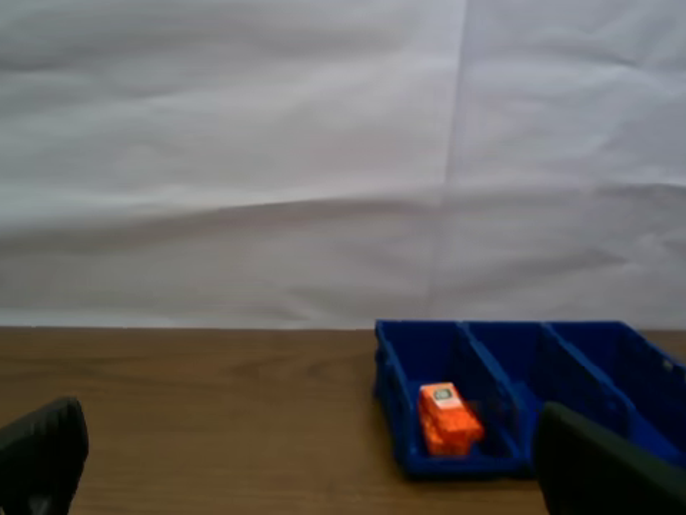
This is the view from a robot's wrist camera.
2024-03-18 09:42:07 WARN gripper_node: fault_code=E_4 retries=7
Input: The spot at pixel [479, 55]: less than 30 inches from camera? Write 1 for yes and 0 for no.
Output: 1
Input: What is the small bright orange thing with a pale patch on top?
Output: It looks like a small, shiny orange wrapped packet.
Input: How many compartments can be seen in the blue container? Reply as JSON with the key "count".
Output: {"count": 3}
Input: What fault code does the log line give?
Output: E_4
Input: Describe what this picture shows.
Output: A divided blue container with a small orange item inside sits on a brown wood-look surface in front of a creased white backdrop, with dark gripper fingers at the lower edges.
